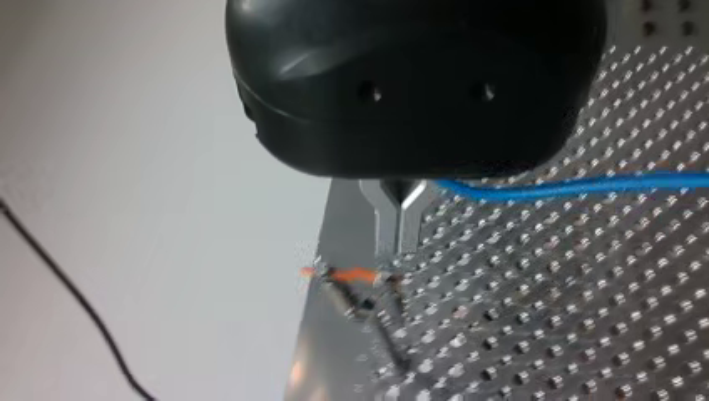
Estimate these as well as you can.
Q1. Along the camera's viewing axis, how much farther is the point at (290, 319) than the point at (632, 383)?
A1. The point at (290, 319) is farther by 6.3 cm.

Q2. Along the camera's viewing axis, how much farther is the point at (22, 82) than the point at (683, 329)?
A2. The point at (22, 82) is farther by 24.2 cm.

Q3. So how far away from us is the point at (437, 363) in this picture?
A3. Its depth is about 34.0 cm.

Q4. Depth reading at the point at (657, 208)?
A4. Maybe 36.5 cm.

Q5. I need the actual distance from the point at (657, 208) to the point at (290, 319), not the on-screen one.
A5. Straight line: 27.8 cm.

